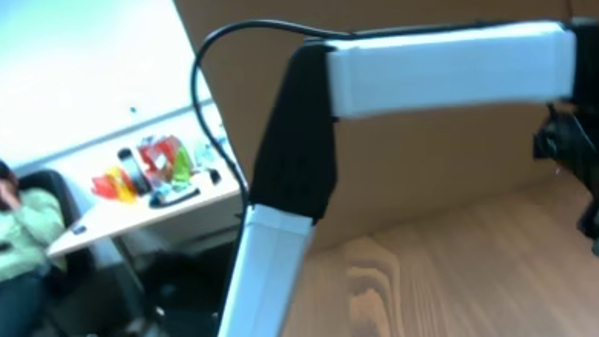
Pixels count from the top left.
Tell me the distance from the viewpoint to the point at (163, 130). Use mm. 2846
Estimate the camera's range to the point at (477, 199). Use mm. 967
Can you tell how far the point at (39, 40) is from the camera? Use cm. 274
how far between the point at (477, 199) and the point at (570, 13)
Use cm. 38
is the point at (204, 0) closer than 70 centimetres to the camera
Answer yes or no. No
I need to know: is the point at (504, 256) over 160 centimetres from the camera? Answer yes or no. No
